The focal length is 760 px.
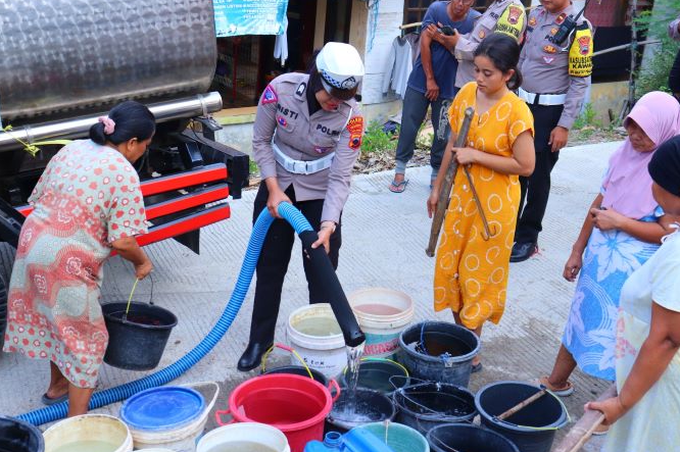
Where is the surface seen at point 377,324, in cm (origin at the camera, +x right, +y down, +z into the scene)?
(19, 50, 383)

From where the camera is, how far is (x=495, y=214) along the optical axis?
3921 millimetres

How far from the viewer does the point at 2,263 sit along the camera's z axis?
17.2 ft

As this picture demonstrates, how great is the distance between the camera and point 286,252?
4.16 meters

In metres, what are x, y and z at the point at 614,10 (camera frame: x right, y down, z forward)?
(4.29, -3.37, 11.84)

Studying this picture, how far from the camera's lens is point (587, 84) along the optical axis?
211 inches

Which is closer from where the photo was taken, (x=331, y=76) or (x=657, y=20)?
(x=331, y=76)

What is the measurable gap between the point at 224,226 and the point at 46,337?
275 cm

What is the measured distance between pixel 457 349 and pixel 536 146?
2.17 meters

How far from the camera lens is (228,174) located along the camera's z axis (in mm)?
4880

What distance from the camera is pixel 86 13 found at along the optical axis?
4218 mm

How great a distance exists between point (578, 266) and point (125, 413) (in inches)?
93.4

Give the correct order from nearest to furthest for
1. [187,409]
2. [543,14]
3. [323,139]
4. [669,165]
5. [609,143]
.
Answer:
[669,165], [187,409], [323,139], [543,14], [609,143]

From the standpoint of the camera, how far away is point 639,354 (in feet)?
8.22

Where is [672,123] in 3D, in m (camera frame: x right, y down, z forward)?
(1.50, -0.46, 3.42)

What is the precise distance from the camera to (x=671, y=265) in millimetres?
2369

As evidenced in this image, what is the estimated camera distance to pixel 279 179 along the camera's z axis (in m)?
4.05

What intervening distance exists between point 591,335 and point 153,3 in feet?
10.1

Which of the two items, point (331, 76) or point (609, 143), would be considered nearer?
point (331, 76)

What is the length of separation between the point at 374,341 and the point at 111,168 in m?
1.56

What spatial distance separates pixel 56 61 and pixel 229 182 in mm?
1280

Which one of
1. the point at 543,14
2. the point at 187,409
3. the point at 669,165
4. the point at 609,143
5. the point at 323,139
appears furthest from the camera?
the point at 609,143

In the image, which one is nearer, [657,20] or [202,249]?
[202,249]
